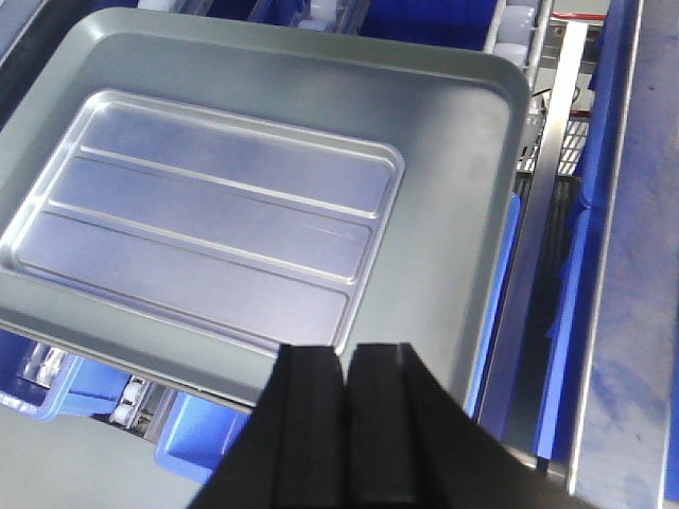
(1) Tell me: the point at [35, 303] or the point at [342, 51], which is nearer the camera?
Solution: The point at [35, 303].
(2) Looking at this photo, what's the depth of the point at [154, 193]? (in centimeters) Write numbers in words.
Solution: Thirty-two centimetres.
(3) Work out how far the point at [415, 403] is from the point at [154, 193]. (in centimeters) Write numbers in words.
Solution: Twenty-seven centimetres.
(4) Can you estimate how far the point at [121, 158] is from the point at [495, 147]? (in centimeters) Write numbers in words.
Solution: Twenty-three centimetres.
(5) how far is it the point at [342, 51] to the point at [243, 332]
(in centimeters) Write numbers in words.
Solution: Twenty centimetres.
